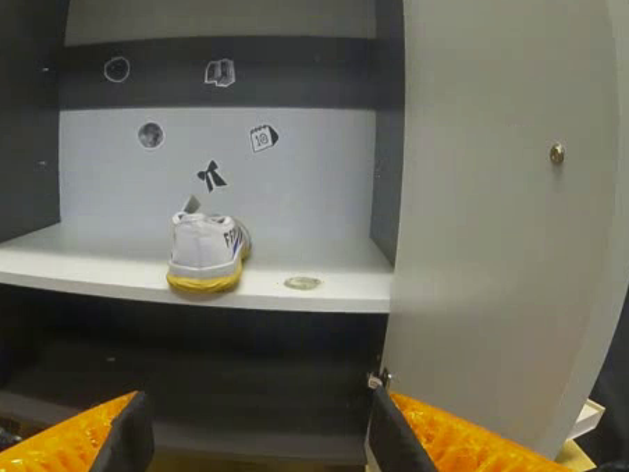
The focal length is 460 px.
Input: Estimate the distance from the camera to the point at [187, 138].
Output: Looks like 56.5cm.
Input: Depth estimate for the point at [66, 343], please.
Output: Approximately 61.5cm.
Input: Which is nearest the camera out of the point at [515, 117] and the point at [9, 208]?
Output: The point at [515, 117] is in front.
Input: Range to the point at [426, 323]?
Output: Depth: 29.2cm.
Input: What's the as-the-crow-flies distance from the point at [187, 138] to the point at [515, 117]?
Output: My estimate is 47.9cm.
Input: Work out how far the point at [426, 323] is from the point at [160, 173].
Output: About 43.8cm, straight-line.
